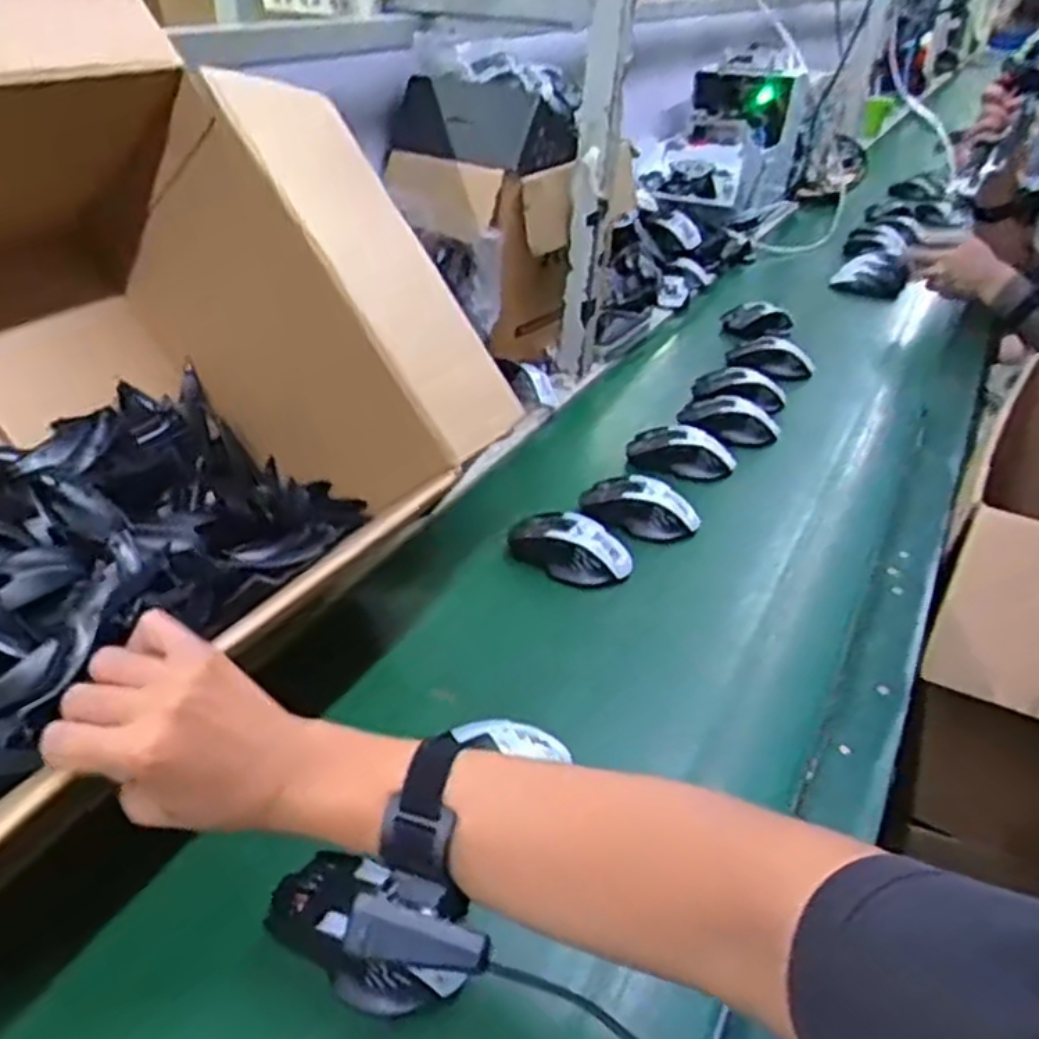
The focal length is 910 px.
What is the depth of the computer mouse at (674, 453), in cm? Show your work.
Endpoints: (627, 444), (736, 467)
Real span ≈ 12.3 cm
Span in pixels = √((736 - 627)² + (467 - 444)²) = 111 px
Distance from the camera = focal length × real span / span in pixels = 910 × 12.3 / 111 = 100.8 cm
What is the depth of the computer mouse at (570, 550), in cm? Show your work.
Endpoints: (517, 522), (628, 578)
Real span ≈ 11.5 cm
Span in pixels = √((628 - 517)² + (578 - 522)²) = 124 px
Distance from the camera = focal length × real span / span in pixels = 910 × 11.5 / 124 = 84.4 cm
